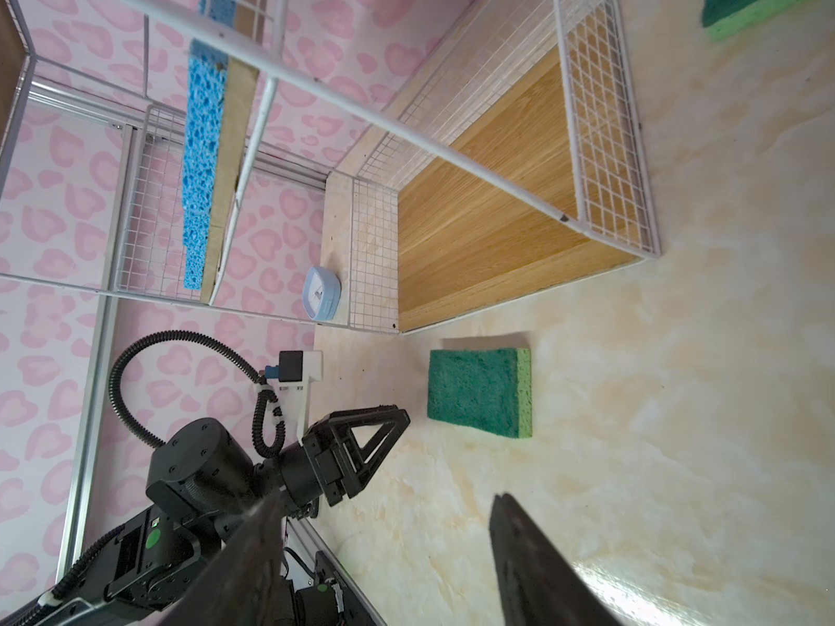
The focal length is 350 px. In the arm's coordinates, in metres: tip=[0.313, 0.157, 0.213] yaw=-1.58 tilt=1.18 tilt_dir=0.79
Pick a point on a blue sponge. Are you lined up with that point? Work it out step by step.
Blue sponge: at (207, 74)
Going straight down, the gripper lands at: (711, 462)
Error right in the picture ≈ -0.039 m
Error up in the picture ≈ 0.142 m
Picture right, in the arm's axes = (cos(yaw), sin(yaw)) = (cos(-1.58), sin(-1.58)) = (-0.009, -1.000)
Picture up, in the arm's axes = (-sin(yaw), cos(yaw)) = (1.000, -0.009)
Move = error right * picture right + error up * picture up = -0.039 * (-0.009, -1.000) + 0.142 * (1.000, -0.009) = (0.142, 0.038) m
New position = tip + move = (0.313, 0.157) + (0.142, 0.038) = (0.455, 0.195) m
Distance to move = sqrt(0.142^2 + 0.038^2) = 0.147 m
Lined up (within 0.02 m)? 0.147 >= 0.02, so no
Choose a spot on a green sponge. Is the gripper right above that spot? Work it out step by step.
Green sponge: at (479, 383)
Going straight down, the gripper lands at: (711, 462)
Error right in the picture ≈ -0.151 m
Error up in the picture ≈ 0.046 m
Picture right, in the arm's axes = (cos(yaw), sin(yaw)) = (cos(-1.58), sin(-1.58)) = (-0.009, -1.000)
Picture up, in the arm's axes = (-sin(yaw), cos(yaw)) = (1.000, -0.009)
Move = error right * picture right + error up * picture up = -0.151 * (-0.009, -1.000) + 0.046 * (1.000, -0.009) = (0.047, 0.151) m
New position = tip + move = (0.313, 0.157) + (0.047, 0.151) = (0.360, 0.308) m
Distance to move = sqrt(0.047^2 + 0.151^2) = 0.158 m
Lined up (within 0.02 m)? 0.158 >= 0.02, so no
